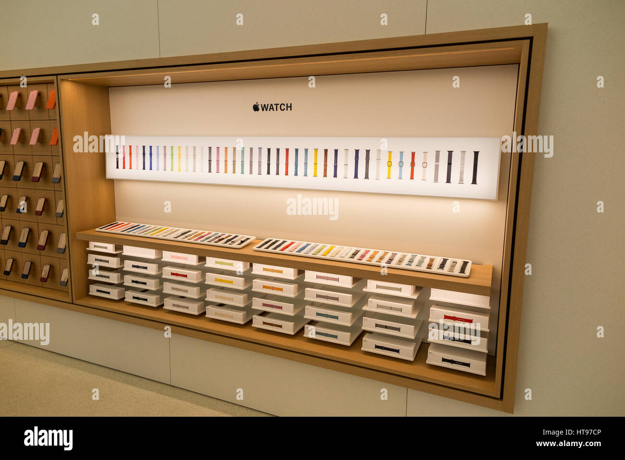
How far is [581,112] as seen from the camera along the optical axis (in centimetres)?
175

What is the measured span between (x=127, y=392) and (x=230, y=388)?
0.73 metres

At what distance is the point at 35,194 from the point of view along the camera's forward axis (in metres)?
3.23

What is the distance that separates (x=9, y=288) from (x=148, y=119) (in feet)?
5.91

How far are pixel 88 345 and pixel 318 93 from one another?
2511 millimetres

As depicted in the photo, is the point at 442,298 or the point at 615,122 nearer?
the point at 615,122

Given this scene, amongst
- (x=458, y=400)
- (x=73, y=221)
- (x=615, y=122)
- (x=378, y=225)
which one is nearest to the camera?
(x=615, y=122)

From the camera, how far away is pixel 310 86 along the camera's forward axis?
99.4 inches

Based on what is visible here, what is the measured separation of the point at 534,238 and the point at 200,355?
2.10m

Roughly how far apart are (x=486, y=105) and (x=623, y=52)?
60 cm

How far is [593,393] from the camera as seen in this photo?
189 centimetres

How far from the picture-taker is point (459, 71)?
86.0 inches

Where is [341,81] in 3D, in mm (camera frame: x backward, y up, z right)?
(-2447, 878, 169)

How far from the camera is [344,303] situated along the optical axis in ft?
7.66

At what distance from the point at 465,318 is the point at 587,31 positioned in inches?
53.6

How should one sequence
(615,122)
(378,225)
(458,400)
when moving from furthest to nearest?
(378,225)
(458,400)
(615,122)

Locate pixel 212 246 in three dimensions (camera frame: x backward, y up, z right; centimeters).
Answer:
(-264, -10, -64)

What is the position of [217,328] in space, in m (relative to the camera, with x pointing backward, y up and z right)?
(-2.60, -0.62, -0.60)

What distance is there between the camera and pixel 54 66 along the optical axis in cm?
287

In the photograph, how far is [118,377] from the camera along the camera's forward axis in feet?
9.73

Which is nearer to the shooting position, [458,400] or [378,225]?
[458,400]

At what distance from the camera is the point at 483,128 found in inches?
85.6

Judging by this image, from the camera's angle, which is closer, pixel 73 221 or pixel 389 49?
pixel 389 49
